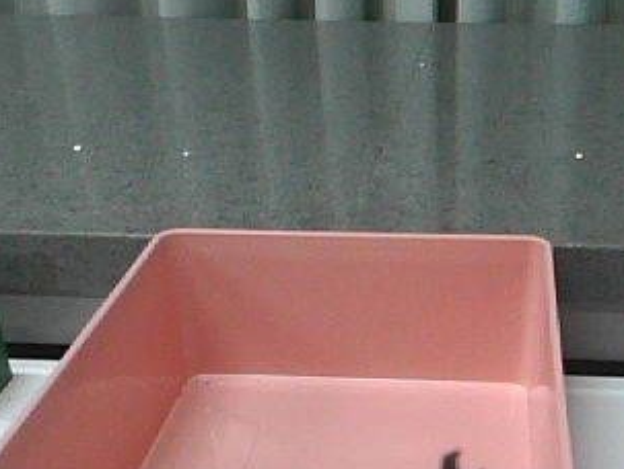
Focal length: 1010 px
point (252,426) z distance from camera ... 60 cm
closer to viewer point (29,365) vs point (606,428) ... point (606,428)
farther from viewpoint point (470,124) vs point (38,23) ... point (38,23)
sensor-to-point (332,258) distance ... 61 cm
3D dist point (606,428) to point (470,124) ... 33 cm
point (215,307) depth (from camera) ... 64 cm
range point (332,258) to point (38,23) ... 75 cm
